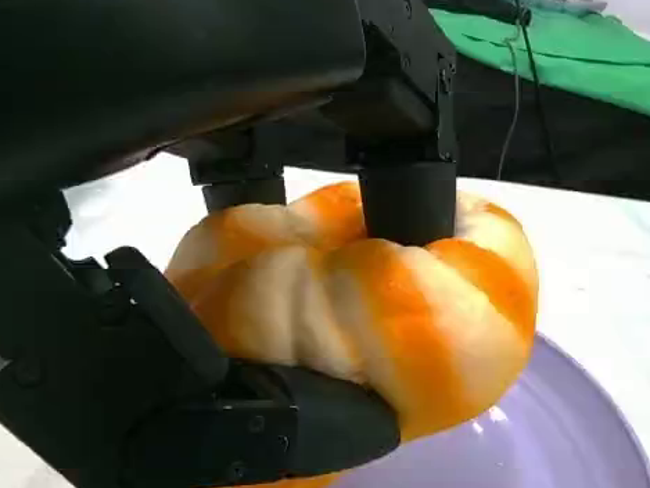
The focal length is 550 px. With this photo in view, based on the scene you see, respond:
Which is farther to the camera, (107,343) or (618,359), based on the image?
(618,359)

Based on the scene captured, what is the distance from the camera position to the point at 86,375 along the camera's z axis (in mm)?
79

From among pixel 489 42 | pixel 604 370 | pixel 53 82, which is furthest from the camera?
pixel 489 42

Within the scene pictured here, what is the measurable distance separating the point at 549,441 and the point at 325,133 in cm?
54.2

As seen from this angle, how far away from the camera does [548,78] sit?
25.58 inches

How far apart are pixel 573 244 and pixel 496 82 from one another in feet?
1.057

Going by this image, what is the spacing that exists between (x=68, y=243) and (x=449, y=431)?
24.3 centimetres

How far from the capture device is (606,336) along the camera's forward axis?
0.309 meters

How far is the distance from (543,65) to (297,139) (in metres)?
0.324

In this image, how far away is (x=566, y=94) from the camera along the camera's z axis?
0.659 meters

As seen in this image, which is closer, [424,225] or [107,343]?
[107,343]

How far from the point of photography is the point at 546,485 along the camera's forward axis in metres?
0.208

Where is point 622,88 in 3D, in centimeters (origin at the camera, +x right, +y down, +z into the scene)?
(37.2, -19.6, 64.3)

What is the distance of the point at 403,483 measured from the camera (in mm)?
208

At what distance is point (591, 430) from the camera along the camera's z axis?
0.218 metres

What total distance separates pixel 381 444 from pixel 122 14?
86 mm

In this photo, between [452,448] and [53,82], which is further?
[452,448]

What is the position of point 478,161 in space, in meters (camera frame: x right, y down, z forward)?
(0.204, -0.110, 0.706)

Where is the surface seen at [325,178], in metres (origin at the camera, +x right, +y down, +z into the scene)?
(0.001, -0.057, 0.469)

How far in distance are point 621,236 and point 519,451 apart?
29.0 centimetres

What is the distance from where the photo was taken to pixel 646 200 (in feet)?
2.346

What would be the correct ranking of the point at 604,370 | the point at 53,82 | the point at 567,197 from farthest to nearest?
the point at 567,197 → the point at 604,370 → the point at 53,82

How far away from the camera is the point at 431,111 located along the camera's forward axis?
0.123 m
